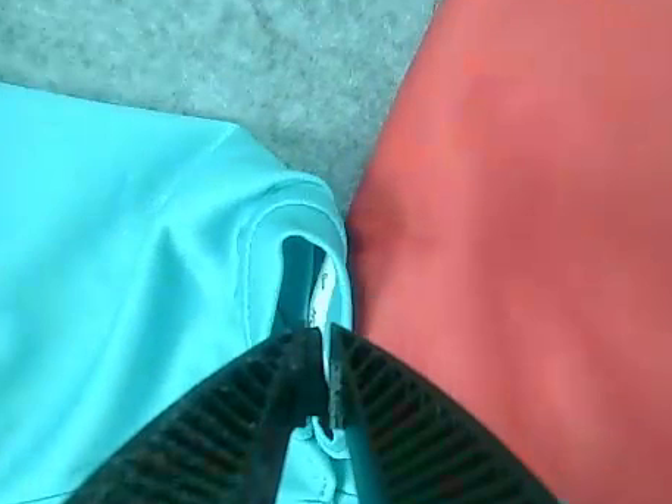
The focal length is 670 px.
- which farther the surface at (552, 385) vs the surface at (424, 488): the surface at (552, 385)
- the teal shirt seen at (62, 249) camera depth: 8 in
- Euclidean the red shirt seen at (590, 204)–the teal shirt seen at (62, 249): 6 in
